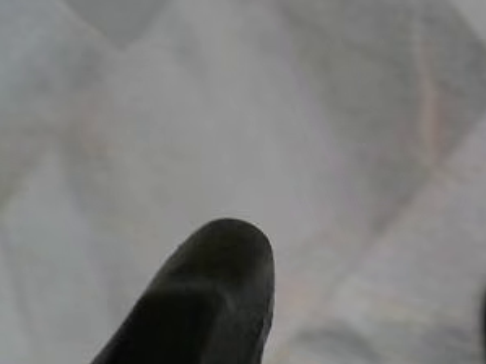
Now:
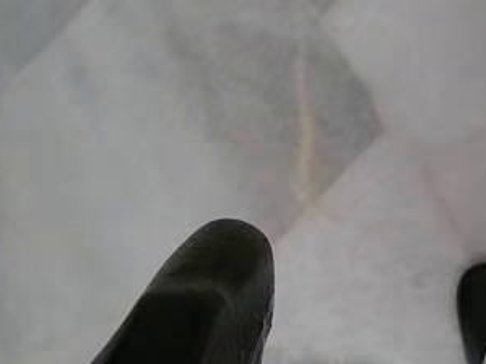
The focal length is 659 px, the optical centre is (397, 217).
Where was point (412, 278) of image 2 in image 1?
out of view
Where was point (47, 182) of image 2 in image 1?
[159, 161]
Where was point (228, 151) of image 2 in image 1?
[346, 119]
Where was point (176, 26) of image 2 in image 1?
out of view
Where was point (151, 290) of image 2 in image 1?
on the gripper
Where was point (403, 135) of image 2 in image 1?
out of view
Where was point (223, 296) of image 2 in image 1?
on the gripper
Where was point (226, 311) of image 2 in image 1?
on the gripper
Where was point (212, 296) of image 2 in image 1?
on the gripper
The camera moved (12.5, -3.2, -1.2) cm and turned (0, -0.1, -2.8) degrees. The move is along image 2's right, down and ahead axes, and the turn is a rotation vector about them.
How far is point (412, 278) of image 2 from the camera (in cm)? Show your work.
In image 1: out of view, so can't triangulate
Estimated depth ≈ 63.8 cm
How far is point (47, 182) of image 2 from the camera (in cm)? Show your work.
In image 1: (159, 161)
Lens distortion: small
Corrected for the turn = (159, 161) rotated by (0, 0.1, 2.8) degrees = (163, 150)
Shift in x = 163 − 47 = 116 px
Pixels from centre = 163 − 397 = -234 px
Depth = (focal length × move right − pixels from centre × move ahead) / shift = (659 × 12.5 − (-234) × (-1.2)) / 116 = (8237.5 − 280.8) / 116 = 7956.7 / 116 = 68.6 cm
